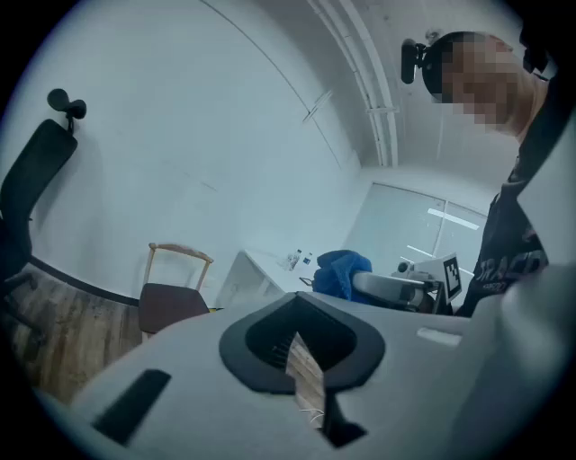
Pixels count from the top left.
Operator: distance from camera to the surface at (206, 309)?
Robot: 67.5 cm
Operator: depth of the surface at (300, 160)
Robot: 119.9 cm
Operator: What's the camera-distance offset of the surface at (336, 137) beyond the surface at (255, 229)?
Robot: 28.1 cm
